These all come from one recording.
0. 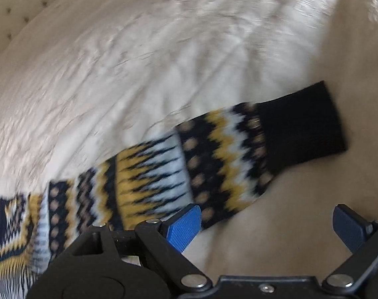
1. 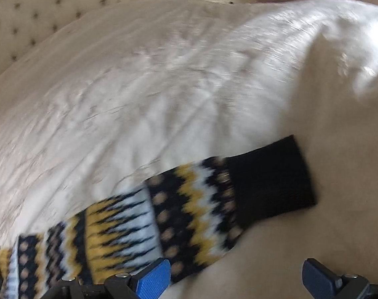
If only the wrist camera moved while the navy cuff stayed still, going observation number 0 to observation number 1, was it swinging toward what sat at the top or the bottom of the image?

the top

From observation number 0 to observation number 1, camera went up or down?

up

